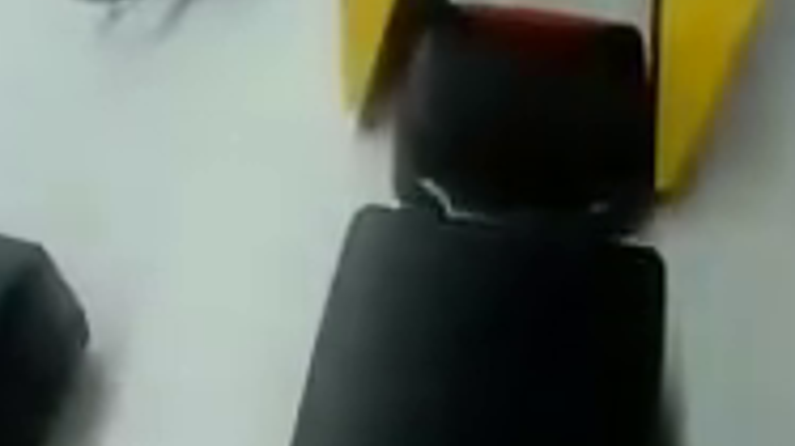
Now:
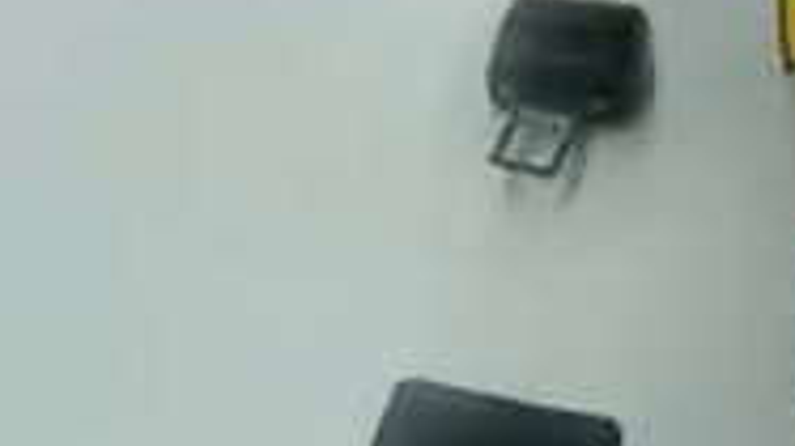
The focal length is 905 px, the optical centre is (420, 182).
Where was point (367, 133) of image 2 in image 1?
out of view
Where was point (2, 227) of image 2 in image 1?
out of view
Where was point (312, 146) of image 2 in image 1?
out of view
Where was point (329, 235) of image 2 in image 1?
out of view
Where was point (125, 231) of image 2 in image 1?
out of view
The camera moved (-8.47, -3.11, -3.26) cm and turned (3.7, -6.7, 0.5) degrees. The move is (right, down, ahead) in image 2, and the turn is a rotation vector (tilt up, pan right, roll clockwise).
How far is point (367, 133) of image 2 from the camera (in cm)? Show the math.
Match in image 1: out of view, so can't triangulate
Depth ≈ 30.5 cm
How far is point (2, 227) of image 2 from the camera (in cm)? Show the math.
Match in image 1: out of view, so can't triangulate
Depth ≈ 28.3 cm
